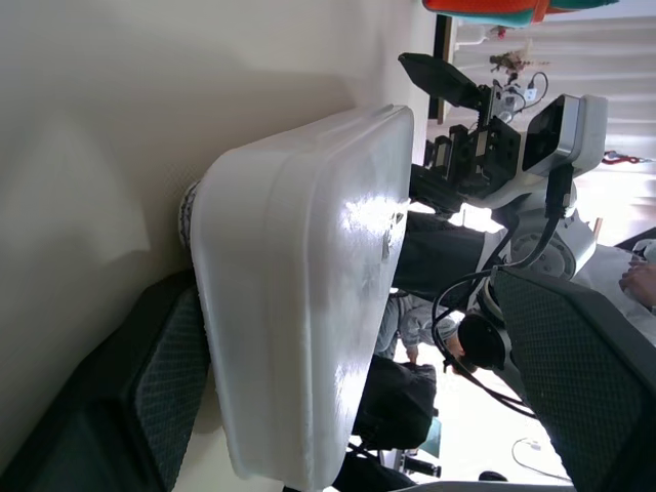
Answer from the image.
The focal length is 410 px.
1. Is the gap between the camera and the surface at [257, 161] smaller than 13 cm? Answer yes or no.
yes
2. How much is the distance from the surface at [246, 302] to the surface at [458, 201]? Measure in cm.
roughly 25.5 cm
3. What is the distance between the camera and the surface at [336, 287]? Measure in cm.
roughly 7.5 cm
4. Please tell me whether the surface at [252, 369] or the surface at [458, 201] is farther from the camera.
the surface at [458, 201]
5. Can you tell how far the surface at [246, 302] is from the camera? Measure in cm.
roughly 7.0 cm
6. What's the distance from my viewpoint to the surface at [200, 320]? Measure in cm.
roughly 7.5 cm
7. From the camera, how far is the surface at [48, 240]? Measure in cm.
roughly 6.2 cm
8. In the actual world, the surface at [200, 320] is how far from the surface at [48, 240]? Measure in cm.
roughly 2.8 cm
